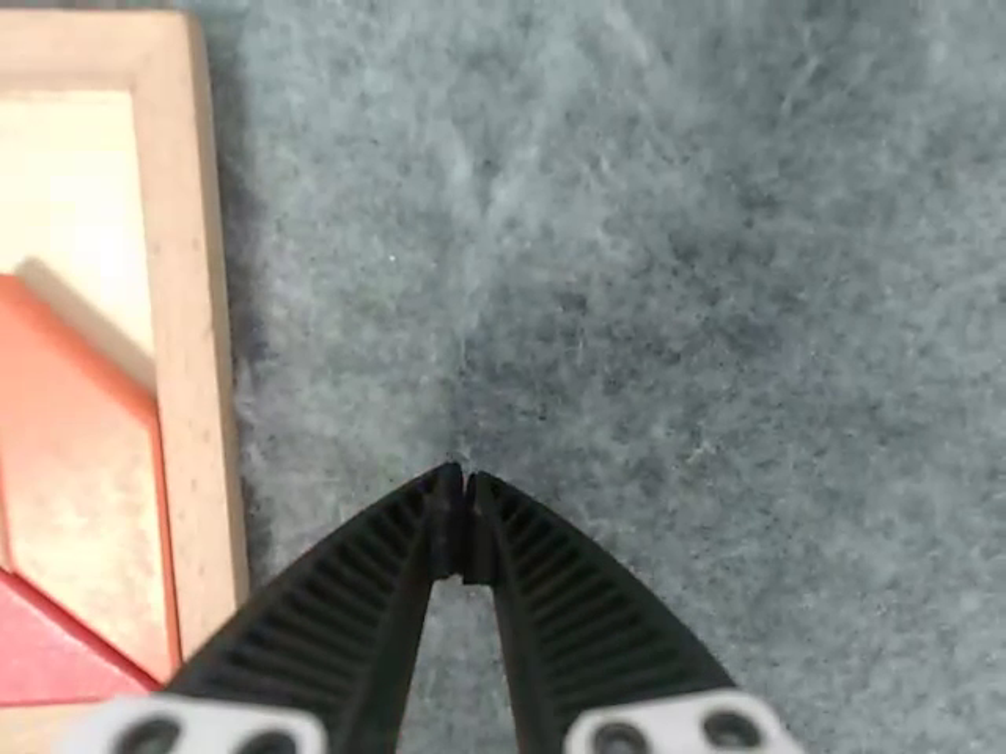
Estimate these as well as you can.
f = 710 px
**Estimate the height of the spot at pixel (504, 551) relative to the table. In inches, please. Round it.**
1

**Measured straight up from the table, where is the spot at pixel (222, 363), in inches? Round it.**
0

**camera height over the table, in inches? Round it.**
5

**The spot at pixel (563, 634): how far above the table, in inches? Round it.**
2

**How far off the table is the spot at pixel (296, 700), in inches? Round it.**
2

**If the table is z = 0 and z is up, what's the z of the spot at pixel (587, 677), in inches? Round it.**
2

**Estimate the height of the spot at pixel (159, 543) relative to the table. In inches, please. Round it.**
0

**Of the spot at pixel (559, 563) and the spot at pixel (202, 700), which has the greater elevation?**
spot at pixel (202, 700)

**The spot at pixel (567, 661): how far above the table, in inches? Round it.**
2

